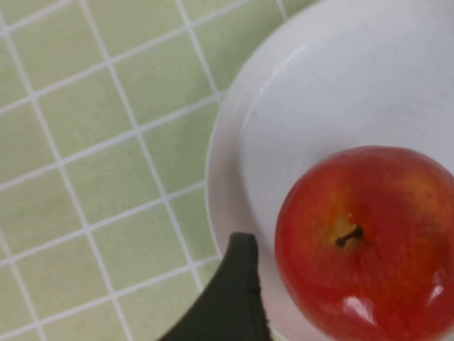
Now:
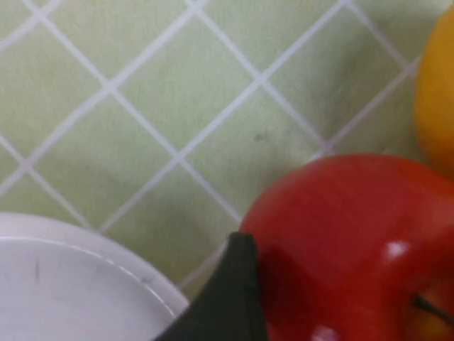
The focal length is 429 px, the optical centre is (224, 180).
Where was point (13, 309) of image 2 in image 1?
[423, 101]
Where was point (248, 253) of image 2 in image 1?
on the gripper
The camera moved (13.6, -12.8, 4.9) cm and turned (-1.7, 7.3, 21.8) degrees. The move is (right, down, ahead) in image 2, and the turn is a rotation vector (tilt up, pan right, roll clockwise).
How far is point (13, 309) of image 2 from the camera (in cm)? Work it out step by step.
Same point in image 1: (423, 101)
Lens distortion: small
Corrected for the turn = (423, 101) rotated by (1.7, -7.3, -21.8) degrees = (319, 36)
Parallax in x = 319 - 13 = 306 px
Pixels from centre = 319 - 224 = 95 px
Depth = (focal length * move right - pixels from centre * move ahead) / parallax = (429 * 13.6 - 95 * 4.9) / 306 = (5834.4 - 465.5) / 306 = 5368.9 / 306 = 17.5 cm
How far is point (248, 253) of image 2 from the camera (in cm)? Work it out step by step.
Same point in image 1: it moves with the camera, so can't triangulate
Depth: about 9.8 cm
